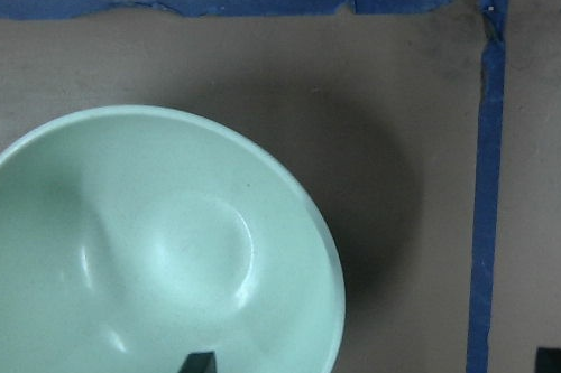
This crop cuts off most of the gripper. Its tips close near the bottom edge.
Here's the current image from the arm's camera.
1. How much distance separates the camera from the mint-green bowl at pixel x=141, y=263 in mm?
229mm
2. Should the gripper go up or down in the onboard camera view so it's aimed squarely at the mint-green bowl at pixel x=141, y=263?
up
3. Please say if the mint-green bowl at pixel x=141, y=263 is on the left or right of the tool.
left
